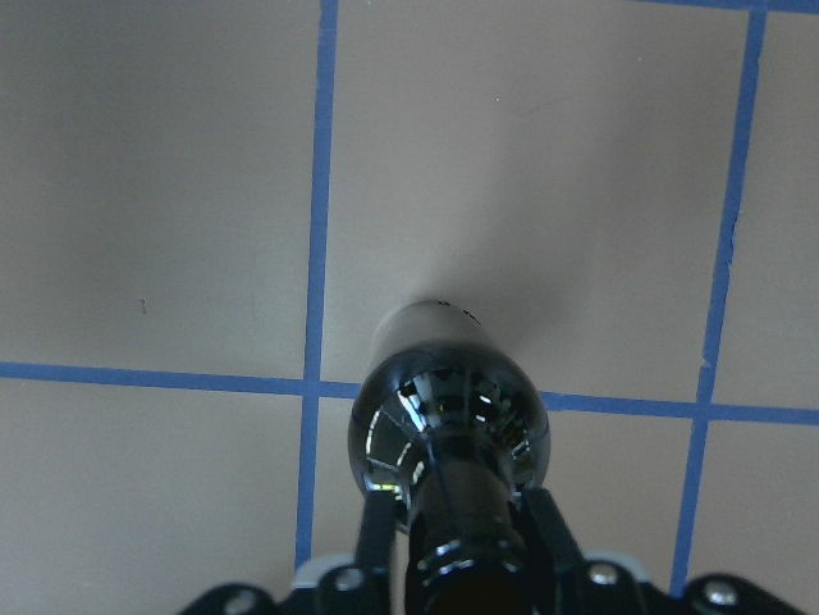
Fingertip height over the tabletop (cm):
20.0
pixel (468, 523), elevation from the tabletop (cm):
23.0
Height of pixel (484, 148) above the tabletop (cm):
0.0
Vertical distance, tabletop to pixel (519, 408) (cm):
15.6
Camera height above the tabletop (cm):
35.0
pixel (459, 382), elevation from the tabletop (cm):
16.0
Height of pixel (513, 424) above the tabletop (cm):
16.2
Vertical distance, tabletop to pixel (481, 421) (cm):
16.8
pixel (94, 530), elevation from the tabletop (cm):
0.0
